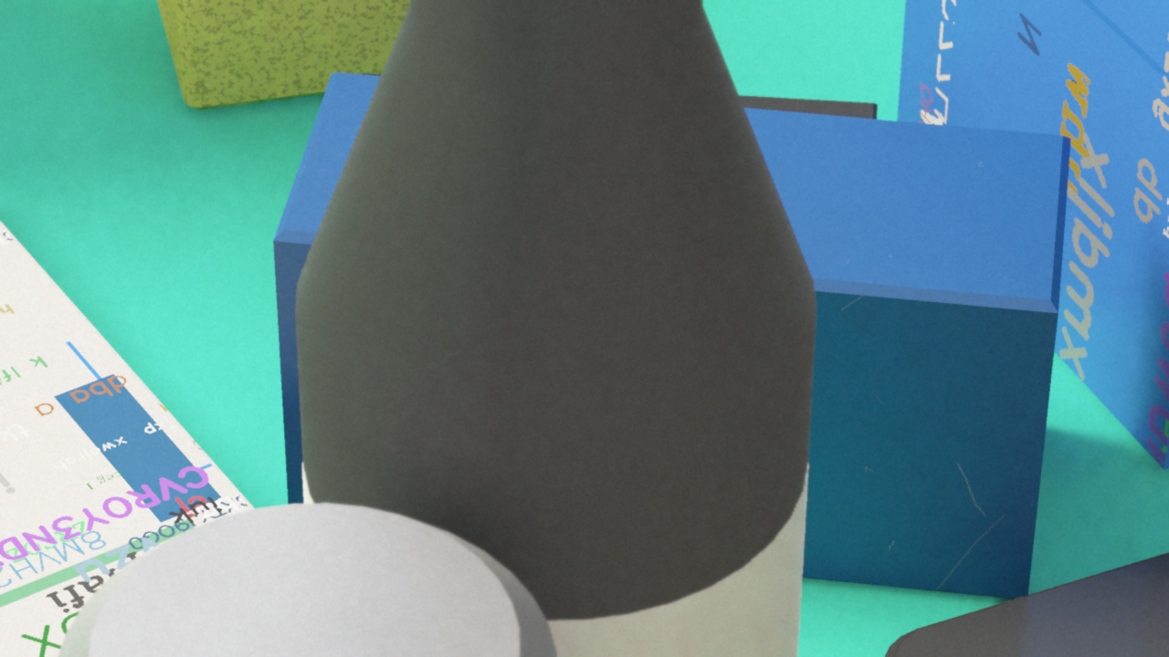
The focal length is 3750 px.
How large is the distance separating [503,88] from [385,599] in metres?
0.056

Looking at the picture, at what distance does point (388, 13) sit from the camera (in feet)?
2.282

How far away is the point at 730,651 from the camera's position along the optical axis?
1.431 feet

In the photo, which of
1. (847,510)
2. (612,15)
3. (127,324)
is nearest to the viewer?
(612,15)

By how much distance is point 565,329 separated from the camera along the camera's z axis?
40.3cm

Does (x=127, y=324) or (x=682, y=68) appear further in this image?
(x=127, y=324)

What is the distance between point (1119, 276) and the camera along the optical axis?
61.7 cm

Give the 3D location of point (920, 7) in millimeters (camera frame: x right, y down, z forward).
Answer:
(59, -56, 656)

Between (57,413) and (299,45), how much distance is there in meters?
0.127

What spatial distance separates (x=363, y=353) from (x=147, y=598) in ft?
0.124

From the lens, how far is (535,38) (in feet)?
1.283

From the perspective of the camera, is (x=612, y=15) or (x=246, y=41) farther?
(x=246, y=41)

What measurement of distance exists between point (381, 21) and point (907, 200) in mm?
152

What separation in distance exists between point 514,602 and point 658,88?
5.7 cm

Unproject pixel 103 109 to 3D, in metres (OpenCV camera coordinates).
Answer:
(-0.090, -0.041, 0.702)

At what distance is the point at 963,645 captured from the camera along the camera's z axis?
0.576 meters

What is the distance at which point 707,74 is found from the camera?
405mm

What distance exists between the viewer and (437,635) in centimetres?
39.2

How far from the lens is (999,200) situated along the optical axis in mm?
579

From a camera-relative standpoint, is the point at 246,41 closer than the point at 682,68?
No

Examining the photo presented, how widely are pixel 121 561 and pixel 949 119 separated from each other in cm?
17.8

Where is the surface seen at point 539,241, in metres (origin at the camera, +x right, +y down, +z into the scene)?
(-0.005, -0.009, 0.400)

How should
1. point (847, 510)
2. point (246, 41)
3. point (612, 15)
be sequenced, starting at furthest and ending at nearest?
point (246, 41)
point (847, 510)
point (612, 15)
